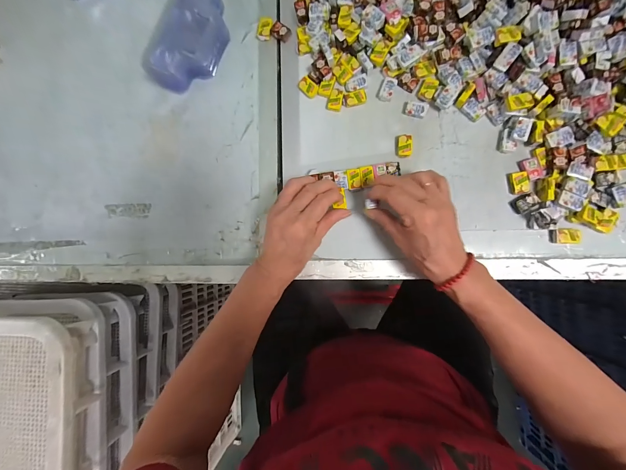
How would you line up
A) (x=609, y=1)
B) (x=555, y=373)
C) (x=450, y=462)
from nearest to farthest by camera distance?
(x=450, y=462) < (x=555, y=373) < (x=609, y=1)

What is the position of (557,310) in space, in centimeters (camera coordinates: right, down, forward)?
(65.8, 20.3, 75.4)

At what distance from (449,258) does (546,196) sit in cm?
16.0

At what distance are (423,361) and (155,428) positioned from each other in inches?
11.71

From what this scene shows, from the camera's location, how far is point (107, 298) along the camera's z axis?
461 millimetres

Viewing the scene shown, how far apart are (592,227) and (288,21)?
46.2 cm

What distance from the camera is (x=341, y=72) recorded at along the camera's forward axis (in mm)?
366

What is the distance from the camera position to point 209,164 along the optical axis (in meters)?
0.392

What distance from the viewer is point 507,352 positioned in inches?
10.54

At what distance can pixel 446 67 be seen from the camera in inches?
13.73

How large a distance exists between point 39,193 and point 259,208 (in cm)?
35.2

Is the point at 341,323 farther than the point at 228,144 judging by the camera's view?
Yes

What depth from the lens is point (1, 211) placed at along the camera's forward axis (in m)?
0.440

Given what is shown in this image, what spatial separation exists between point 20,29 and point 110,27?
0.163 m

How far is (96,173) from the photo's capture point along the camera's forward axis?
417 millimetres

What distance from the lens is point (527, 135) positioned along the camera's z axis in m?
0.329

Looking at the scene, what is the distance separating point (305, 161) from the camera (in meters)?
0.372

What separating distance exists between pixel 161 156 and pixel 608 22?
1.860 ft

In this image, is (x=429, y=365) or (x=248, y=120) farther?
(x=248, y=120)

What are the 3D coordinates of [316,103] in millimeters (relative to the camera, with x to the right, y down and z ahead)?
(4, -175, 374)

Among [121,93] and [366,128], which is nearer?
[366,128]

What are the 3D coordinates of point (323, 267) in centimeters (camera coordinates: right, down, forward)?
(1.3, 4.1, 36.4)

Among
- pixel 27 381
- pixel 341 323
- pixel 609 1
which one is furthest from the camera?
pixel 341 323
